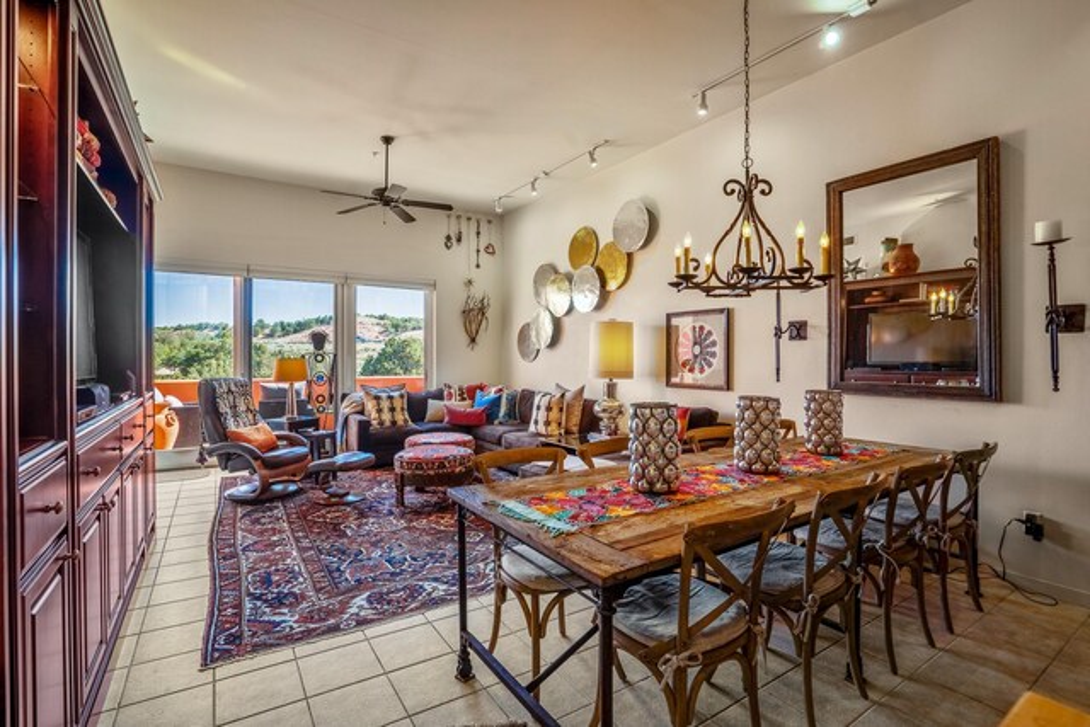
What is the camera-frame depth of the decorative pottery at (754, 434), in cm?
226.6
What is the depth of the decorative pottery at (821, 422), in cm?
265.4
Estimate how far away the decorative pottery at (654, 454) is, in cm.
196.2
